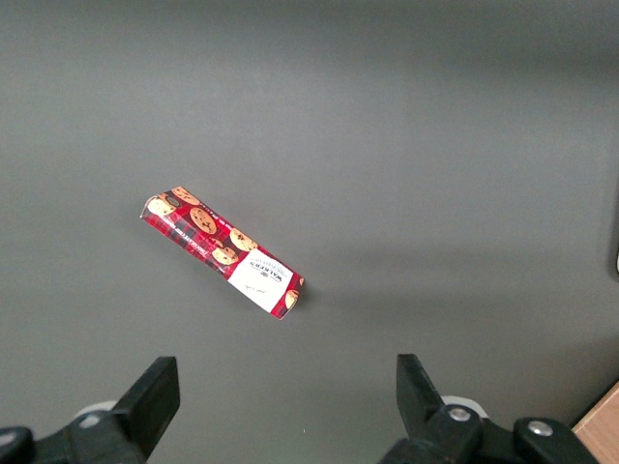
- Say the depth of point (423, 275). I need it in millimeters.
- 574 mm
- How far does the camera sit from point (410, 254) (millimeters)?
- 567 mm
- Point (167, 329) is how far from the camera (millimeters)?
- 584 mm
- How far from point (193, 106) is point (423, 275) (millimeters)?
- 415 mm
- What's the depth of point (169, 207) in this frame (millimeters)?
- 486 mm
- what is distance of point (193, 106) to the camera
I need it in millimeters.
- 521 mm
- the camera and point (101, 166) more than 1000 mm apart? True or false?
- false
